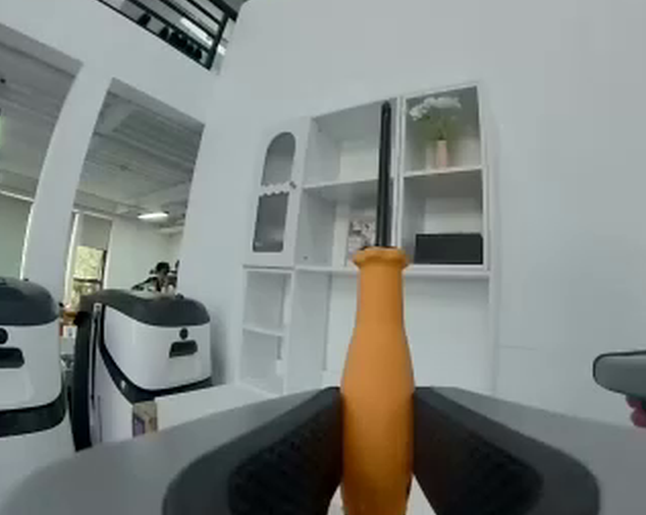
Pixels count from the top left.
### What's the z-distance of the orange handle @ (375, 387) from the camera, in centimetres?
The camera is 10.4cm from the orange handle @ (375, 387).

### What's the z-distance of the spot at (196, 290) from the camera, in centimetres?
The camera is 188.2cm from the spot at (196, 290).

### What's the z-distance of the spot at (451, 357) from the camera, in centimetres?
The camera is 100.0cm from the spot at (451, 357).

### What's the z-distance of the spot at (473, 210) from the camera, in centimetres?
The camera is 100.2cm from the spot at (473, 210).

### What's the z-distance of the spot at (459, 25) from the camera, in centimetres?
The camera is 109.8cm from the spot at (459, 25).

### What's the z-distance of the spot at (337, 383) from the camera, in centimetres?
The camera is 123.1cm from the spot at (337, 383).

